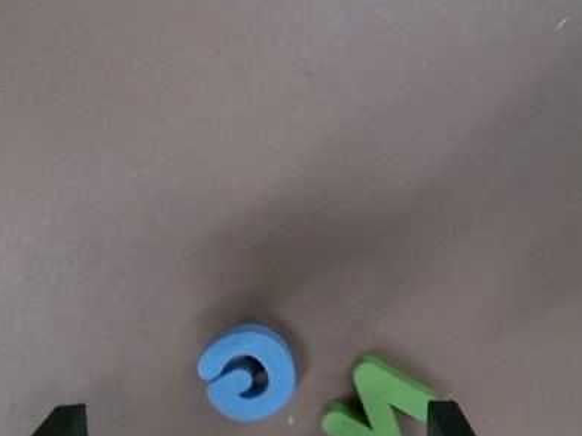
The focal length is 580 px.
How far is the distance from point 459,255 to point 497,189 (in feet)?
0.082

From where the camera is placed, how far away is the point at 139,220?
0.638ft

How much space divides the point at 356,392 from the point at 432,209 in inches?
2.72

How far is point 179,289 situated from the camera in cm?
19.8

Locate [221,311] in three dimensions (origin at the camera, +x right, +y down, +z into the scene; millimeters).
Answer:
(-24, 32, 199)

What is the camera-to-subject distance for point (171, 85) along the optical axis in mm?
187

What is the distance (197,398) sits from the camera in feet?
0.672

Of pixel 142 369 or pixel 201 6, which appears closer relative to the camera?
pixel 201 6

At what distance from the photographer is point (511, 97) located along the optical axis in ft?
0.602

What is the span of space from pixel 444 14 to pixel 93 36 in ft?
0.370

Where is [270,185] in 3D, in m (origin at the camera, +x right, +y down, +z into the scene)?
(-0.007, -0.011, 0.191)

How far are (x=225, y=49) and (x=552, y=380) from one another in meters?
0.158

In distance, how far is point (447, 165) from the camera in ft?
0.616

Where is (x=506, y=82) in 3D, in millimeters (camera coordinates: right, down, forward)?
(69, -44, 183)

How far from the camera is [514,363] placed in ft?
0.652

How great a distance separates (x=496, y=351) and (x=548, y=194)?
0.057 m

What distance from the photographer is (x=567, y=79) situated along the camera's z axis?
0.182m

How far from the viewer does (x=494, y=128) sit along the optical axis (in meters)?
0.185

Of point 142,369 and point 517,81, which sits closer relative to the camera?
point 517,81

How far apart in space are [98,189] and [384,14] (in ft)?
0.360
